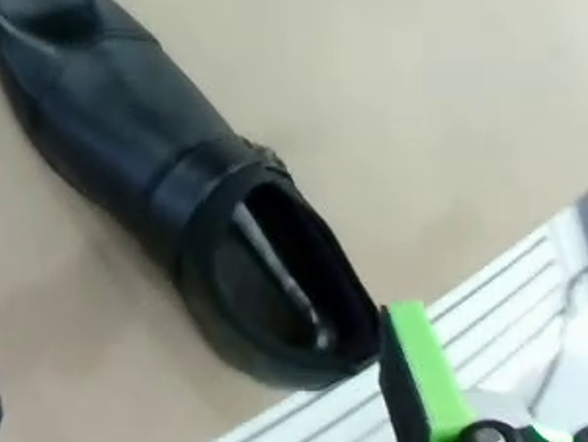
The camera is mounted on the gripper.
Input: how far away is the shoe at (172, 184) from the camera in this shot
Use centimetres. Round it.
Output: 31
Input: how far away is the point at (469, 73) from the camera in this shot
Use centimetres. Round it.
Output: 53
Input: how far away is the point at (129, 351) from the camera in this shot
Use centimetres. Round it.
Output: 37
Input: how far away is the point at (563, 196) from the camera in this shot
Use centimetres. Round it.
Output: 59
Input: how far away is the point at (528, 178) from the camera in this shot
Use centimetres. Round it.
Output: 56
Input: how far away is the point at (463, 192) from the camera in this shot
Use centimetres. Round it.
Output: 52
